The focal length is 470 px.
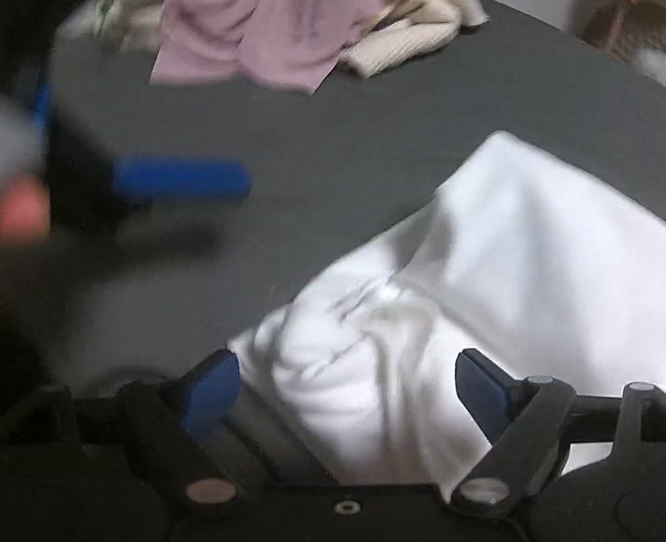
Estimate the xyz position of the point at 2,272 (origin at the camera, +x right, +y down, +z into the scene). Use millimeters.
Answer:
(-208, 3, 241)

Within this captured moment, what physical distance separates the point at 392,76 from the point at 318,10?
9.1 cm

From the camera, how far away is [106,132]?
1.099 feet

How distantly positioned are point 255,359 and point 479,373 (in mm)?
121

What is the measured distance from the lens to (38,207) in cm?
11.0

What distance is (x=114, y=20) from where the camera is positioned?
1.384 ft

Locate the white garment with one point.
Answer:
(559, 283)

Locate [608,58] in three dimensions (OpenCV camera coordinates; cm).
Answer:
(35.0, -26.7, 47.5)

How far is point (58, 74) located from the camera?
0.41 metres

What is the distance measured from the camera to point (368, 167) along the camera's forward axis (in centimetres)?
31.1

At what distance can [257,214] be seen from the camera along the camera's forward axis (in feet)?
0.93

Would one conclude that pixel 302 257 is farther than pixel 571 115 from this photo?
No

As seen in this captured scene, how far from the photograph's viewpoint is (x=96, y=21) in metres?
0.49

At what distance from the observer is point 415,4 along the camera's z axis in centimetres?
39.8

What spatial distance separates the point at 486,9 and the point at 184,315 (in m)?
0.57

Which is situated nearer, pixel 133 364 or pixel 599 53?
pixel 133 364

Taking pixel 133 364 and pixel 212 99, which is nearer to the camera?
pixel 133 364

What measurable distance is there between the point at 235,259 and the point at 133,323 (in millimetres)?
68
